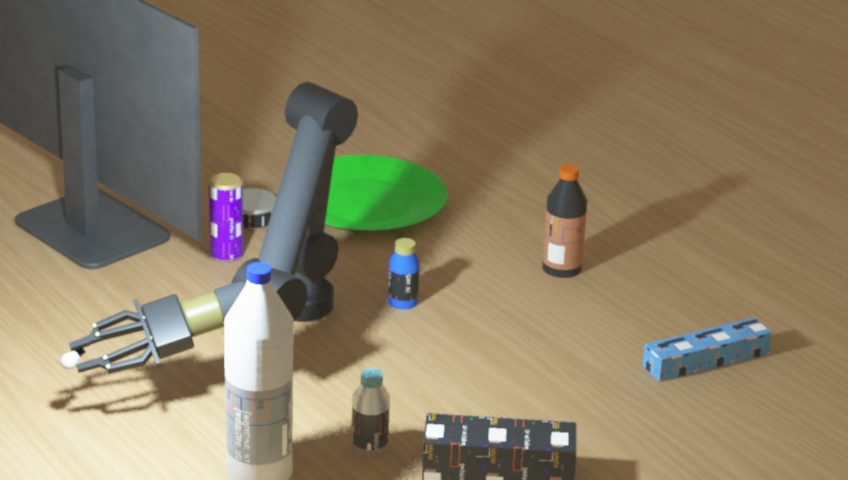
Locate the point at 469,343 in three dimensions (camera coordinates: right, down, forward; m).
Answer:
(0.067, 0.153, 3.111)

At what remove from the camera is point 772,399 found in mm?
3007

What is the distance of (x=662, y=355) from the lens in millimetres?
3027

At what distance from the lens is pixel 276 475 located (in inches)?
109.01

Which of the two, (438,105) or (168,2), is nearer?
(438,105)

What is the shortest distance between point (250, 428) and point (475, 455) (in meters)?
0.298

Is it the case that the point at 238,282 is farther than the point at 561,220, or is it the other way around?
the point at 561,220

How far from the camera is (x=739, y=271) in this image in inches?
131.09

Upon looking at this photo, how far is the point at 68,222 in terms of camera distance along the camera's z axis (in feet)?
11.017

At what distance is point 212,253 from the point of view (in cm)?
329.6

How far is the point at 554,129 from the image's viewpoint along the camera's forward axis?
375.8cm

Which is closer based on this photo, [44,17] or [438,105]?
[44,17]

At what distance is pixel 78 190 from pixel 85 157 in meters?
0.065

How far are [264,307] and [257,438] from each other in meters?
0.187

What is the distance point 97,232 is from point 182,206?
25.3 centimetres

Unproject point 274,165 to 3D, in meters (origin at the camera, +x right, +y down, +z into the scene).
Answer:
(-0.255, -0.127, 3.594)

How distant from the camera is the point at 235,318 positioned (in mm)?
2670
